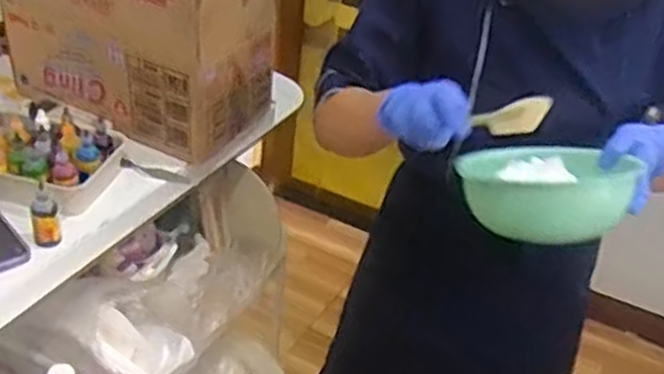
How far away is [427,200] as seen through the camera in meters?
1.18

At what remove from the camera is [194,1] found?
3.080 feet

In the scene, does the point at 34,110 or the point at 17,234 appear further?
the point at 34,110

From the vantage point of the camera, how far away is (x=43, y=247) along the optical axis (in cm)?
87.8

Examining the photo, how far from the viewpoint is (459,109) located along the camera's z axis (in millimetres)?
734

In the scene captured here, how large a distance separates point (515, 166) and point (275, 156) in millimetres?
1572

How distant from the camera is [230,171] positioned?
126.3 cm

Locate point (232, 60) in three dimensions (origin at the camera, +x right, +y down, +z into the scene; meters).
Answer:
(-0.130, -0.161, 1.028)

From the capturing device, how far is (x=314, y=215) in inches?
100.10

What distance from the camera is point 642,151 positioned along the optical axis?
823mm

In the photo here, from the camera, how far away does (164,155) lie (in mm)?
1017

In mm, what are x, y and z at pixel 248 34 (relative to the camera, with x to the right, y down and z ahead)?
(-108, -194, 1026)

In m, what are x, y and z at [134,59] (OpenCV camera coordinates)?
(-0.256, -0.162, 1.026)

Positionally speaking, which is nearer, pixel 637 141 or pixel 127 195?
pixel 637 141

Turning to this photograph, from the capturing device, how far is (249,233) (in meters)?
1.29

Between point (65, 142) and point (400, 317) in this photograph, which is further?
point (400, 317)

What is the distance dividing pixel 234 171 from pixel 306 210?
4.157 feet

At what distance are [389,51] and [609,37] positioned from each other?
0.26 meters

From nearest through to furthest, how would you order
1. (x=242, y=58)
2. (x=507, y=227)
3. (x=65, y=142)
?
(x=507, y=227) < (x=65, y=142) < (x=242, y=58)

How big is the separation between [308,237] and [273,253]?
128.5 centimetres

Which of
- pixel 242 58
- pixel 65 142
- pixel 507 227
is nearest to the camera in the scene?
pixel 507 227

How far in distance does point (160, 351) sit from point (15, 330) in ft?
0.60

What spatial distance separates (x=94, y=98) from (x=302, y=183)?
1.32 metres
